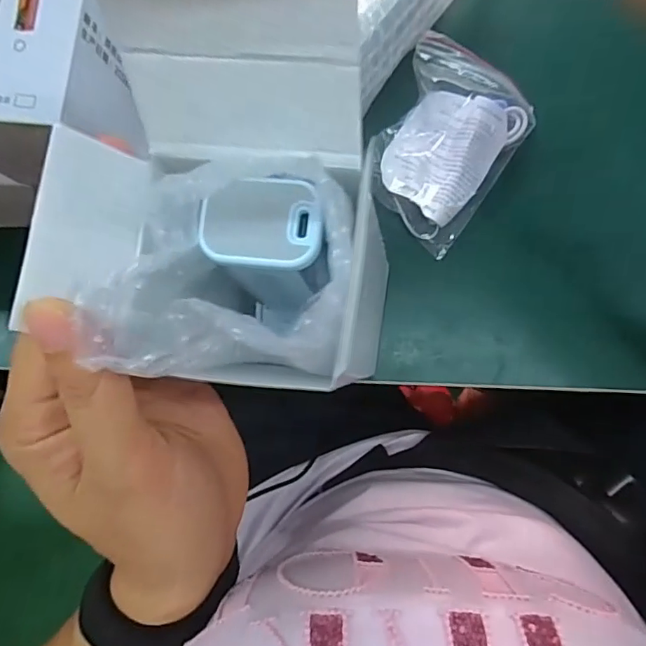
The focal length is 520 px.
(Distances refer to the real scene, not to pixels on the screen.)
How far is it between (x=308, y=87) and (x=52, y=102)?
0.376 ft

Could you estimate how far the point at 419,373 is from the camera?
0.318 metres

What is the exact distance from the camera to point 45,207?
153 mm

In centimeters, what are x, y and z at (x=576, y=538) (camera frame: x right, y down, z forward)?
(16.7, 14.2, 32.8)

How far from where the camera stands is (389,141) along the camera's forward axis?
12.63 inches

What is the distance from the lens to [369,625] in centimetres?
18.5

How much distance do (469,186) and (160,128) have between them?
0.673 ft

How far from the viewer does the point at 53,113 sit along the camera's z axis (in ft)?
0.669

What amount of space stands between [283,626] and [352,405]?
316mm

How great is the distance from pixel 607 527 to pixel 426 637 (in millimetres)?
207

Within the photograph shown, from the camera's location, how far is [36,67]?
0.209 meters

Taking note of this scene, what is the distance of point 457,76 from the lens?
0.321m

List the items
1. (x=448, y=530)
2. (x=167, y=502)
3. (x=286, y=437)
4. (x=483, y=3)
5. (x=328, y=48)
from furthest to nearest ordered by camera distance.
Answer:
(x=286, y=437), (x=483, y=3), (x=448, y=530), (x=167, y=502), (x=328, y=48)

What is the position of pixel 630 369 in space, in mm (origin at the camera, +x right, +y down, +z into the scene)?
(200, 30, 324)

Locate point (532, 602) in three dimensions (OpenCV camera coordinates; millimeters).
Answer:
(81, 108, 192)

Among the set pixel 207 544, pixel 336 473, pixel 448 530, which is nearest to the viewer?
pixel 207 544

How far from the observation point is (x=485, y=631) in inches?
7.04

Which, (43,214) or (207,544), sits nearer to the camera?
(43,214)

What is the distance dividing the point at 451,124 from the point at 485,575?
0.833 feet

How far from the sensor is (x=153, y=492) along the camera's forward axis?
0.538 feet

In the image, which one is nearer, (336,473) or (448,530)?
(448,530)

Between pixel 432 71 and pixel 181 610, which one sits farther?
pixel 432 71
